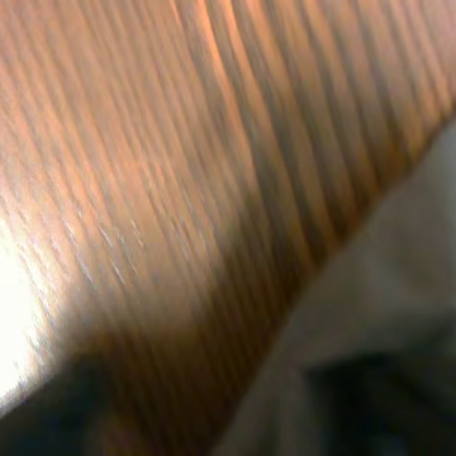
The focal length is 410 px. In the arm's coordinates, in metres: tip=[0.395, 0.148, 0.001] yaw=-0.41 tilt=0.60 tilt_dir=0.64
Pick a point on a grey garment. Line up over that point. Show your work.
Grey garment: at (450, 352)
Going straight down, the gripper lands at: (203, 359)
Offset right in the picture ≈ 0.093 m
Offset up in the picture ≈ -0.006 m
Picture right, in the arm's axes = (cos(yaw), sin(yaw)) = (cos(-0.41), sin(-0.41)) = (0.917, -0.399)
Picture up, in the arm's axes = (-sin(yaw), cos(yaw)) = (0.399, 0.917)
Move = offset right · picture right + offset up · picture up = 0.093 · (0.917, -0.399) + (-0.006) · (0.399, 0.917) = (0.083, -0.043) m
Goal = tip + move = (0.395, 0.148) + (0.083, -0.043) = (0.478, 0.105) m
Length of the move = √(0.083² + (-0.043)²) = 0.093 m
Lined up before moving (within 0.02 m)? 0.093 ≥ 0.02, so no
